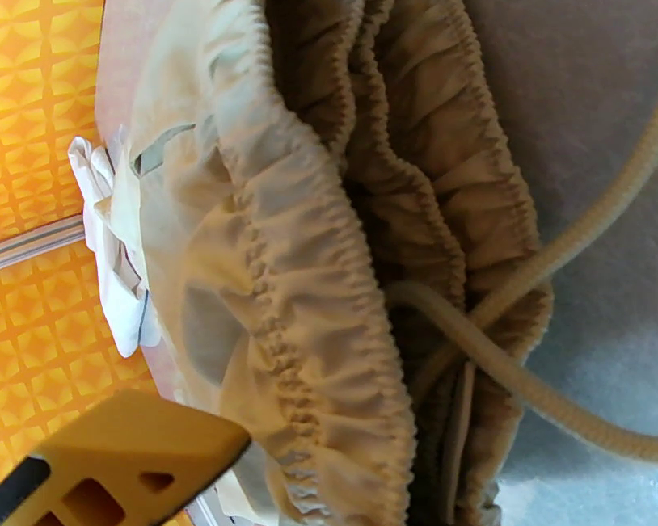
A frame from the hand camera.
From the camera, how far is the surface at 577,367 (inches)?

about 4.6 inches

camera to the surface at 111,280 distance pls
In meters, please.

about 0.568 meters

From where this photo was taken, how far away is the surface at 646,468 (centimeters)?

about 10.5 centimeters

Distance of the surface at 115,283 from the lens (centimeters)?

about 56.1 centimeters

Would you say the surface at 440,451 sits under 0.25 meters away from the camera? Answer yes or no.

yes

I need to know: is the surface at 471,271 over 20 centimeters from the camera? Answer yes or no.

no

